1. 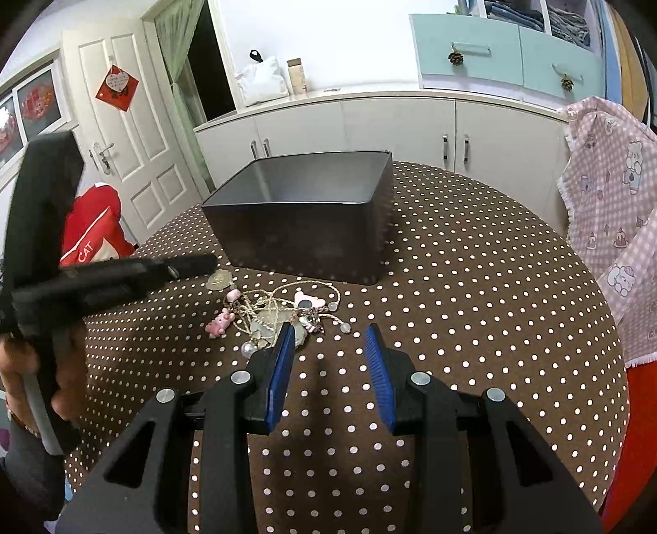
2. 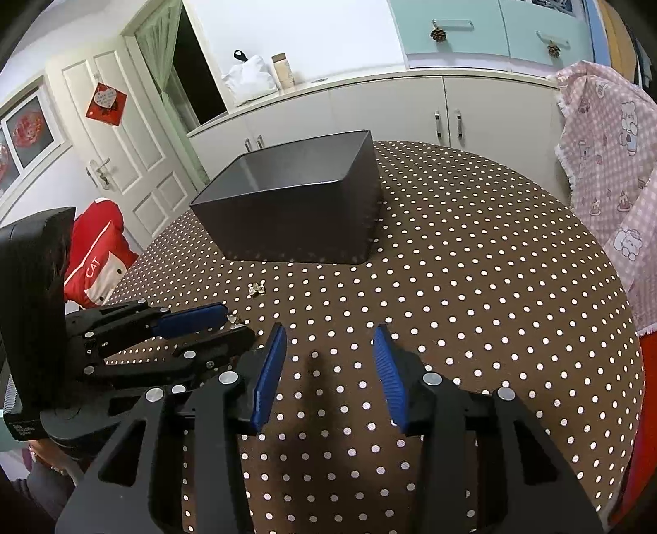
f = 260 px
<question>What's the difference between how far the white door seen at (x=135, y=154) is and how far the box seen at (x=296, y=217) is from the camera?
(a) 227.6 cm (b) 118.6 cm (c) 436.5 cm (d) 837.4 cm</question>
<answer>b</answer>
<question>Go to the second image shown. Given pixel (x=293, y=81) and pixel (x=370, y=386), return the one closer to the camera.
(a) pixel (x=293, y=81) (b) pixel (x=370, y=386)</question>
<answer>b</answer>
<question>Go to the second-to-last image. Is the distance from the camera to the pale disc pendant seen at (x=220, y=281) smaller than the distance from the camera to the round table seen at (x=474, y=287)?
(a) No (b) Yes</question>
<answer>a</answer>
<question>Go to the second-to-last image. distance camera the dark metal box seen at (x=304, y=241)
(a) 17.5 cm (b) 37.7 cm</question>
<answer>a</answer>
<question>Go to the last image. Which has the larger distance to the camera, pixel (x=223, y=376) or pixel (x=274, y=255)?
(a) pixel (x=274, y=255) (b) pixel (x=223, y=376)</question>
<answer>a</answer>
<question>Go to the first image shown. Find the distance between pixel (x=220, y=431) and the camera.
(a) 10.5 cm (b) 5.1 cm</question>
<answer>b</answer>
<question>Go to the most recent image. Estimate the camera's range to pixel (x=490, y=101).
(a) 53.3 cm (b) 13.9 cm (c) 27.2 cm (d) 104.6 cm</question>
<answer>a</answer>
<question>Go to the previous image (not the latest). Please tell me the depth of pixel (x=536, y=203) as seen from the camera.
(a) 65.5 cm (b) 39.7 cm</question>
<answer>a</answer>
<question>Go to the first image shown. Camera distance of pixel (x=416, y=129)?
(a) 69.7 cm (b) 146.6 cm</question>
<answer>a</answer>
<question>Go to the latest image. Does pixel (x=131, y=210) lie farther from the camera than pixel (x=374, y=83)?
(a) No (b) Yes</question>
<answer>b</answer>
